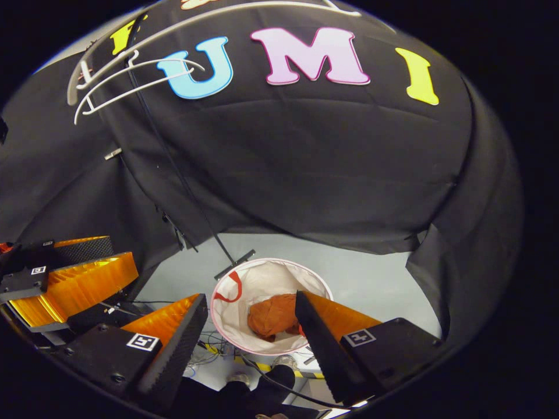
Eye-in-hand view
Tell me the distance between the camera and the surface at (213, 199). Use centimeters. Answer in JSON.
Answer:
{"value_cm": 101.4}
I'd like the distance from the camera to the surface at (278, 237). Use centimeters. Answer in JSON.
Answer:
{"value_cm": 124.2}
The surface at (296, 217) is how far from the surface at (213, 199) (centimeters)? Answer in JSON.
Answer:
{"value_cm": 48.5}
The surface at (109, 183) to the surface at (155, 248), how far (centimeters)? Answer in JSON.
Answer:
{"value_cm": 71.8}
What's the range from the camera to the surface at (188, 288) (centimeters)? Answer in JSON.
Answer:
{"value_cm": 108.7}
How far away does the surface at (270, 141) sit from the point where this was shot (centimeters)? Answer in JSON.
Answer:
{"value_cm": 67.5}
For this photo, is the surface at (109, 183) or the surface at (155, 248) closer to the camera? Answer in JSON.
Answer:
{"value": "surface at (109, 183)"}
